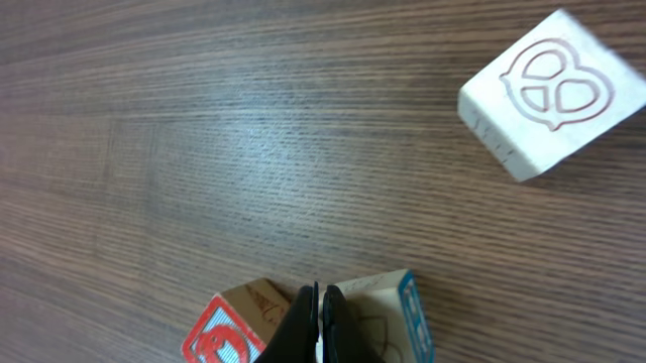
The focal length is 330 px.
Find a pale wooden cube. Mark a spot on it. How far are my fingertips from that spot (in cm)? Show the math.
Where the fingertips would meet: pixel (319, 300), depth: about 9.5 cm
Pale wooden cube: pixel (557, 90), depth: about 7.9 cm
Ahead = object depth - fingertip depth = 7.9 - 9.5 = -1.6 cm
Right of the fingertips: about 5.8 cm
Down from the fingertips: about -5.7 cm
Distance = sqrt(ahead^2 + right^2 + down^2) = sqrt((-1.6)^2 + 5.8^2 + (-5.7)^2) = 8.3 cm
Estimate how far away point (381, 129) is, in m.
0.128
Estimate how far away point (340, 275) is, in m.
0.130
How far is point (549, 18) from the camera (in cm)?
8.1
